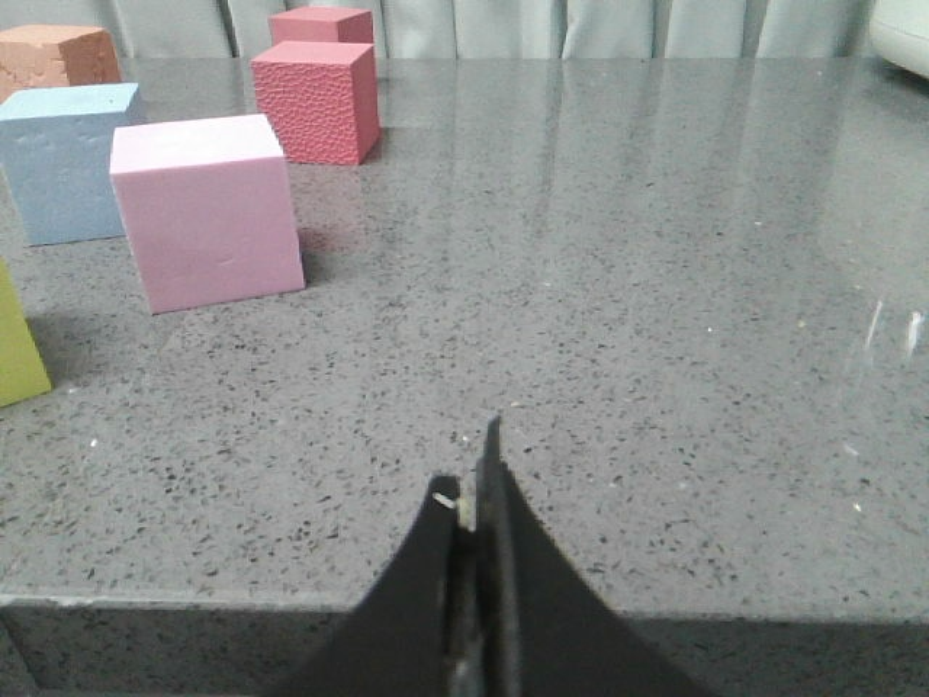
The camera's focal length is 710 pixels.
For the tool tip to get to the pink cube located at x=201, y=188, move it 4.0 inches left, 1.0 inches up and 6.9 inches forward.
The yellow cube located at x=23, y=378 lies ahead of the gripper tips, along the gripper axis, by 4.7 inches.
The side offset from the fingertips to the yellow cube located at x=23, y=378 works out to 5.9 inches left.
